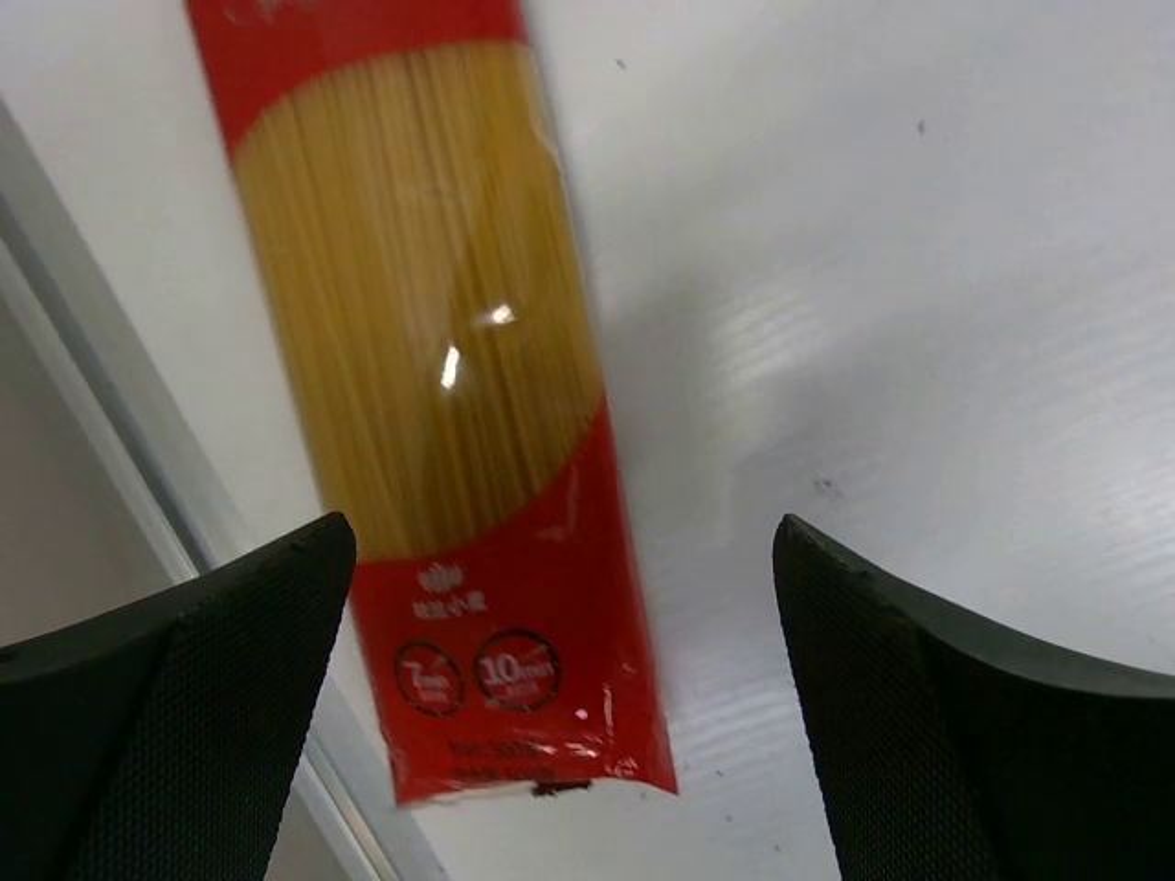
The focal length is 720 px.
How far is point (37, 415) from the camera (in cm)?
20.7
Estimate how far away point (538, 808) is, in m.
0.21
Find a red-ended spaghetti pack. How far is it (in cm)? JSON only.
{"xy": [507, 652], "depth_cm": 17.2}
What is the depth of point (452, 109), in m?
0.16
